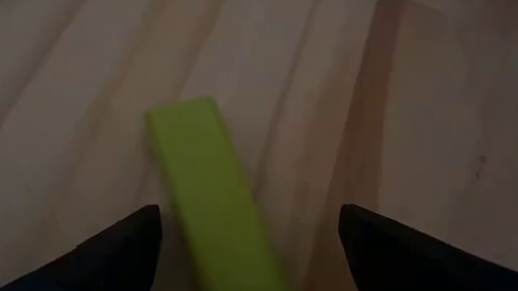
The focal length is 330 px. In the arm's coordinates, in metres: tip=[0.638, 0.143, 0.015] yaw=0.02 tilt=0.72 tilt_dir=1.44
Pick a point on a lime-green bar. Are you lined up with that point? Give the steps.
Lime-green bar: pixel (217, 218)
Going straight down, the gripper lands at: (250, 219)
Gap right in the image ~ -0.013 m
Gap up in the image ~ -0.004 m
Image right, in the arm's axes = (cos(yaw), sin(yaw)) = (cos(0.02), sin(0.02)) = (1.000, 0.020)
Image up, in the arm's axes = (-sin(yaw), cos(yaw)) = (-0.020, 1.000)
Move = gap right * image right + gap up * image up = -0.013 * (1.000, 0.020) + (-0.004) * (-0.020, 1.000) = (-0.013, -0.004) m
Target = tip + move = (0.638, 0.143) + (-0.013, -0.004) = (0.625, 0.139) m
Distance to move = sqrt((-0.013)**2 + (-0.004)**2) = 0.014 m
Lined up (within 0.02 m)? 0.014 < 0.02, so yes
